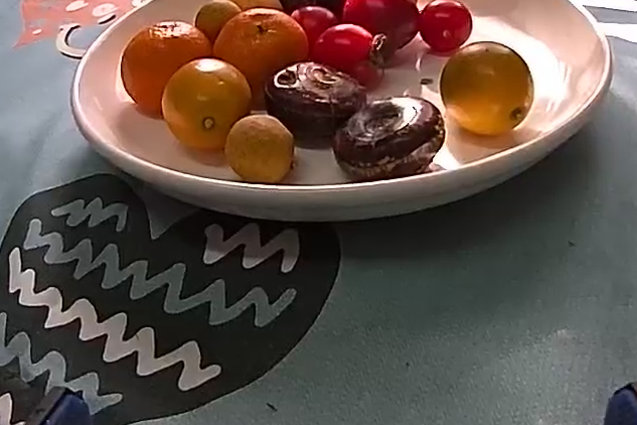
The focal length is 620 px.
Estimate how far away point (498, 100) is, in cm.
23.6
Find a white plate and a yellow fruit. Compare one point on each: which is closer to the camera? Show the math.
White plate: pixel (519, 10), depth ≈ 33.4 cm
Yellow fruit: pixel (257, 146), depth ≈ 22.8 cm
Comparison: 22.8 < 33.4
Answer: yellow fruit
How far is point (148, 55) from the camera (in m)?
0.271
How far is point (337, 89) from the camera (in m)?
0.255
